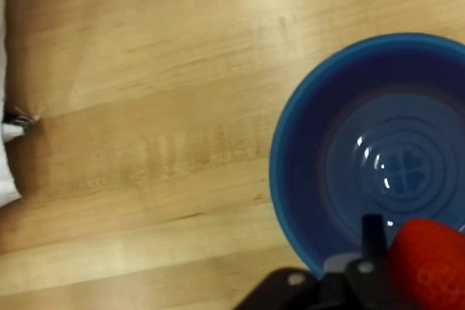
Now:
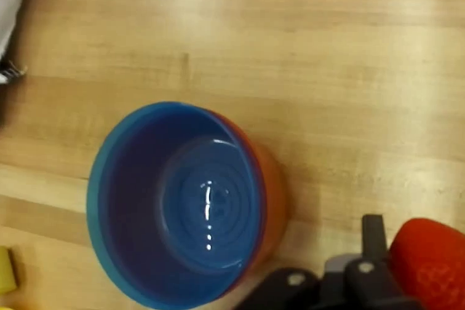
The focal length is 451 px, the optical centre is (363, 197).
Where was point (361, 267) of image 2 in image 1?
on the gripper
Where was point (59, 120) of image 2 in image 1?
[116, 159]
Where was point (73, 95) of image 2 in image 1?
[127, 120]
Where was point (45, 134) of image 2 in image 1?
[99, 184]
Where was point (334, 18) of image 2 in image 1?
out of view
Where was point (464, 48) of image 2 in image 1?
out of view
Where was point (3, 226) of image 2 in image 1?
out of view
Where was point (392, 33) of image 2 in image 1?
out of view
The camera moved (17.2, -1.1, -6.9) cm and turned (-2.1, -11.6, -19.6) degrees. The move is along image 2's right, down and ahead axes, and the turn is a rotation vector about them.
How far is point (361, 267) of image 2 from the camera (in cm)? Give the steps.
In image 1: it moves with the camera, so can't triangulate
Depth ~ 12.4 cm
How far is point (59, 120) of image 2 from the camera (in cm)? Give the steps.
In image 1: (116, 159)
Lens distortion: small
Corrected for the turn = (116, 159) rotated by (2.1, 11.6, 19.6) degrees = (248, 86)
Shift in x = 248 - 59 = 189 px
Pixels from centre = 248 - 363 = -115 px
Depth = (focal length * move right - pixels from centre * move ahead) / shift = (451 * 17.2 - (-115) * (-6.9)) / 189 = (7757.2 - 793.5) / 189 = 6963.7 / 189 = 36.8 cm
